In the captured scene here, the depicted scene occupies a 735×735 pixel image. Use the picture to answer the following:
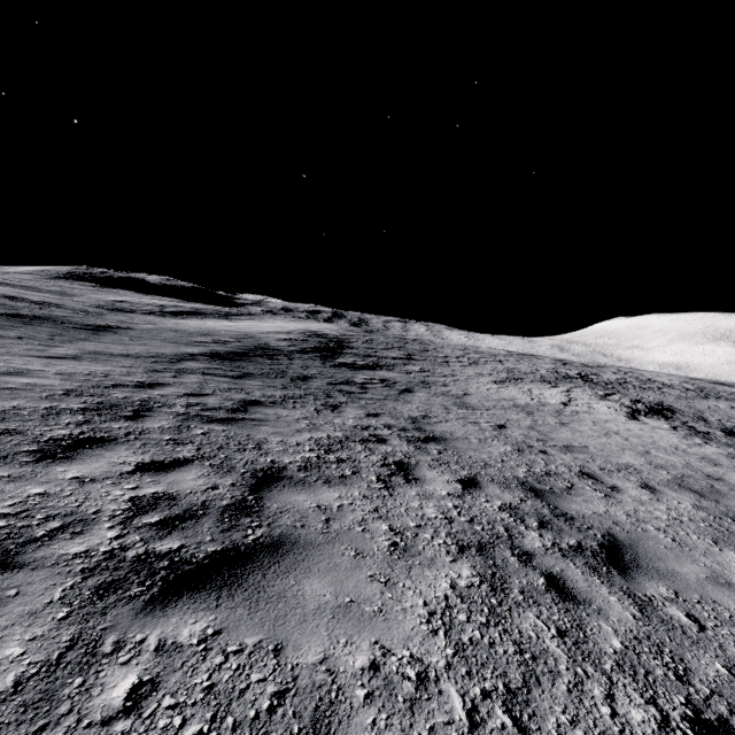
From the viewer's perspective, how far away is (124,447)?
436 cm

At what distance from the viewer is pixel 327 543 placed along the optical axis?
10.4 ft

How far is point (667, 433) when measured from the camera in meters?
14.0

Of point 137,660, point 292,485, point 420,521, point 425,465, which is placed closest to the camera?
point 137,660

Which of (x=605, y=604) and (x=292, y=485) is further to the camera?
(x=292, y=485)

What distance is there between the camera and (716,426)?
1745 centimetres

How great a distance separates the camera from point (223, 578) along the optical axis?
98.0 inches

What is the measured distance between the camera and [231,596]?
92.1 inches

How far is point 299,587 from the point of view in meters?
2.55

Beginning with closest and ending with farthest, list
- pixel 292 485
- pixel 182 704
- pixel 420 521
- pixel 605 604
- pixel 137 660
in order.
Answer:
pixel 182 704 < pixel 137 660 < pixel 605 604 < pixel 420 521 < pixel 292 485

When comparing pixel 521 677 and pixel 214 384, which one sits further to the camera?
pixel 214 384

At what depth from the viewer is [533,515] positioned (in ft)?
15.6

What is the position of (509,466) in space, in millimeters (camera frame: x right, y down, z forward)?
(2680, 1877, 6945)

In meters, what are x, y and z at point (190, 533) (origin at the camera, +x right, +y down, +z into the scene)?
(-1.41, 1.32, 2.92)

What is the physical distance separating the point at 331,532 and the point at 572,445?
341 inches

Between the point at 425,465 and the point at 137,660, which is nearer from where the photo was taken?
the point at 137,660

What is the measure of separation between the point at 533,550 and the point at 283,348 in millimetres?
17105

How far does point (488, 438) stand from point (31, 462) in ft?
27.7

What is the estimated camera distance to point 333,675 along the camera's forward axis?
76.0 inches

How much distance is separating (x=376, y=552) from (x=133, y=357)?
34.8 feet

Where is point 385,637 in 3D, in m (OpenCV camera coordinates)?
(0.11, 1.66, 2.26)

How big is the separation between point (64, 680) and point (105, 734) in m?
0.35

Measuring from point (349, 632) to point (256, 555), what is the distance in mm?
951
